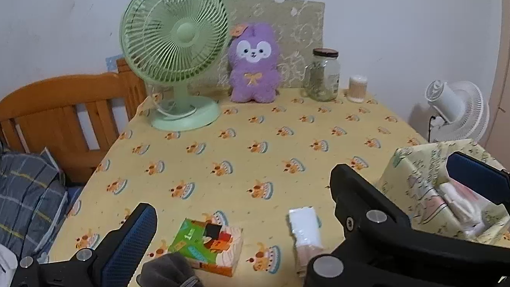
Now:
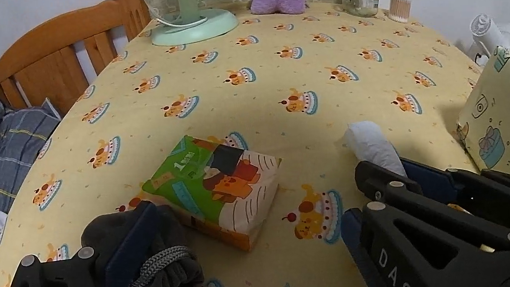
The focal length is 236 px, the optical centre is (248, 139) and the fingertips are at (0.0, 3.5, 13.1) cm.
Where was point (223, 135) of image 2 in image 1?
[212, 212]
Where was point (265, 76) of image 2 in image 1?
[238, 169]
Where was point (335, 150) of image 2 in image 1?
[280, 222]
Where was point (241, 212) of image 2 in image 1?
[226, 257]
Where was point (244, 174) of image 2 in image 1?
[224, 238]
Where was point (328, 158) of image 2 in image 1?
[275, 228]
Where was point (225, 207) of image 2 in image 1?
[218, 255]
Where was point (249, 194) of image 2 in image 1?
[228, 248]
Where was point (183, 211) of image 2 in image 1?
[195, 260]
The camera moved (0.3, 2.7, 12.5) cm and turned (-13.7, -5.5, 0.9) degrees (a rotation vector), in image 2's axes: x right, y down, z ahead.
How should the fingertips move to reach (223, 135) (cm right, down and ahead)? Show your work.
Match in image 1: (212, 212)
Lens distortion: too large to triangulate
Depth ~ 19.1 cm
Right of the camera = (x - centre x) * depth / focal length = (223 - 248) * 19.1 / 236 = -2.0 cm
Down from the camera = (y - centre y) * depth / focal length = (135 - 139) * 19.1 / 236 = -0.3 cm
Offset = (right, down, depth) - fingertips = (-2.0, -0.3, 19.1) - (0.0, 3.5, 13.1) = (-2.0, -3.8, 6.0) cm
Between the fingers? no
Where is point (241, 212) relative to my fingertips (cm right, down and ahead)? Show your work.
Match in image 1: (226, 257)
Lens distortion: too large to triangulate
Depth ~ 11.4 cm
Right of the camera = (x - centre x) * depth / focal length = (241 - 248) * 11.4 / 236 = -0.3 cm
Down from the camera = (y - centre y) * depth / focal length = (212 - 139) * 11.4 / 236 = 3.5 cm
Offset = (right, down, depth) - fingertips = (-0.3, 3.5, 11.4) - (0.0, 3.5, 13.1) = (-0.3, 0.0, -1.7) cm
Between the fingers? yes
